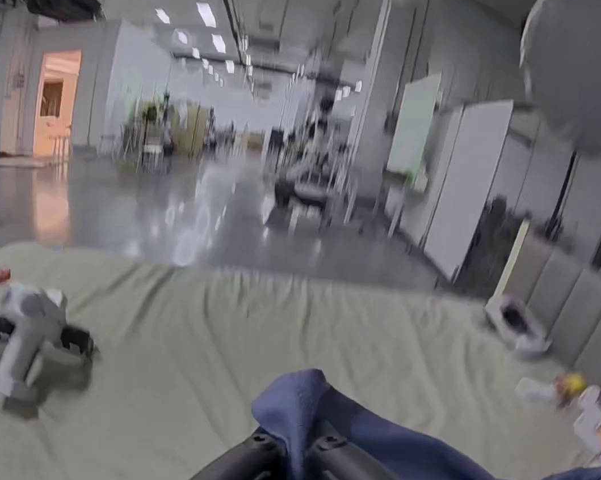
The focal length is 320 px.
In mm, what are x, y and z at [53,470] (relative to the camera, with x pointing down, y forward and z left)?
(301, 273, 343)

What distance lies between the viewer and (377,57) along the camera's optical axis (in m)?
5.437

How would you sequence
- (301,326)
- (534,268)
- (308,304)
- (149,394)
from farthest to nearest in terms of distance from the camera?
(534,268), (308,304), (301,326), (149,394)

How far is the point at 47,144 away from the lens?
5301mm

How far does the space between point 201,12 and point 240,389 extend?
25.788 feet

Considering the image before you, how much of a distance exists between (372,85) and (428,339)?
5.765 meters

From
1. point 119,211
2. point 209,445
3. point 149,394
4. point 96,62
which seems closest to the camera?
point 209,445

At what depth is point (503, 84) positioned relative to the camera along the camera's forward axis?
5.945m

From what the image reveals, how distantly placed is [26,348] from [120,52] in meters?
7.227

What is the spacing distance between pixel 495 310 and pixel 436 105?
3.755 metres

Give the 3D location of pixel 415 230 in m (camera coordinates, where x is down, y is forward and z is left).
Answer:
(-0.149, 4.038, -1.486)

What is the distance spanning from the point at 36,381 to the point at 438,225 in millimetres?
3646

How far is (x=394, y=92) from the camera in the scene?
18.388 feet

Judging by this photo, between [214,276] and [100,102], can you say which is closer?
[214,276]

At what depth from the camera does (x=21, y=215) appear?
2385mm

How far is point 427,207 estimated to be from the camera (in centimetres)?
378.7

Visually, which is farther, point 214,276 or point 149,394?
point 214,276

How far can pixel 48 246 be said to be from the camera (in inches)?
34.75

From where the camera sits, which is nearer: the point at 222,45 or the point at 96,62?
the point at 96,62

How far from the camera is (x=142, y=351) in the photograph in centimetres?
56.4

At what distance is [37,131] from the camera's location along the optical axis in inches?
200.06

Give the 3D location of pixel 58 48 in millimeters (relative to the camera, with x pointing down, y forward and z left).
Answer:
(-4312, 4845, 5035)

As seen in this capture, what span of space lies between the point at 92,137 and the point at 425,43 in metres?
6.897
